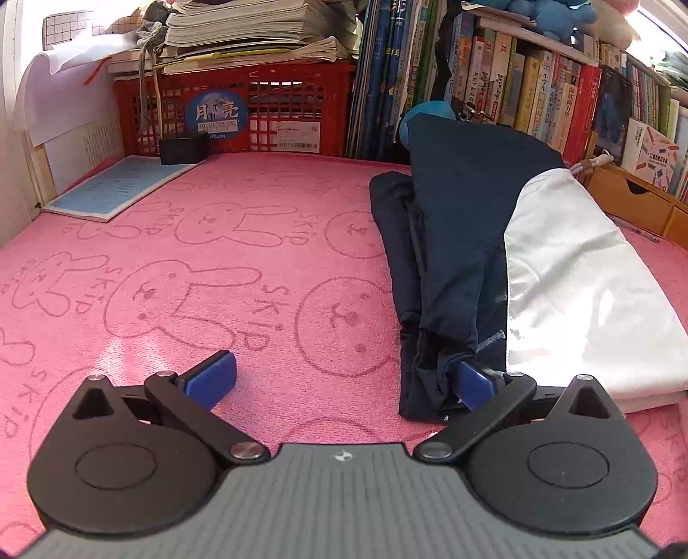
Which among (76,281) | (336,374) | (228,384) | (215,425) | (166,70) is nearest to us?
(215,425)

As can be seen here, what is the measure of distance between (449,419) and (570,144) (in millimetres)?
463

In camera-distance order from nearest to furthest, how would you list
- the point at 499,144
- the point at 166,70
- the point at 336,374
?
the point at 336,374 < the point at 499,144 < the point at 166,70

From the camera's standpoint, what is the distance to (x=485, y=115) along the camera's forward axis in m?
0.38

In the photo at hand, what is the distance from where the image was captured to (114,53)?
280 mm

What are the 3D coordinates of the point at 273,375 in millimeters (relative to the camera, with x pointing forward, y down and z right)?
(150, 47, -34)

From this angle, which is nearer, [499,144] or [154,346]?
[154,346]

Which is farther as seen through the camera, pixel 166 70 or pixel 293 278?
pixel 166 70

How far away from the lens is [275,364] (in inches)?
6.11

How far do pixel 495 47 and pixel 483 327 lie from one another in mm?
408

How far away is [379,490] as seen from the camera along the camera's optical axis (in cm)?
5.0

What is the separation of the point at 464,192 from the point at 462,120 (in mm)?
260

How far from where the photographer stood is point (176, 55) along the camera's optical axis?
0.30 meters

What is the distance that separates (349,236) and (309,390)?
14.1 cm

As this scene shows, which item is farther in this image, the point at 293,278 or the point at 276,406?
the point at 293,278

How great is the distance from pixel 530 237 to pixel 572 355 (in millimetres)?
84

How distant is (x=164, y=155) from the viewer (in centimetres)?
37.3

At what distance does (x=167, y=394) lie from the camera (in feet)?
0.26

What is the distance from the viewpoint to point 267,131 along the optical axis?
0.39 metres

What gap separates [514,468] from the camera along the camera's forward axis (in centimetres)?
5.0

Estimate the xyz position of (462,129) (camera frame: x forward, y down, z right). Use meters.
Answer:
(0.244, -0.129, 0.103)

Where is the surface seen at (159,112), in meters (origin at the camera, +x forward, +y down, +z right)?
(0.347, -0.231, -0.254)

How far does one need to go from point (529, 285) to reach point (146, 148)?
1.729 ft
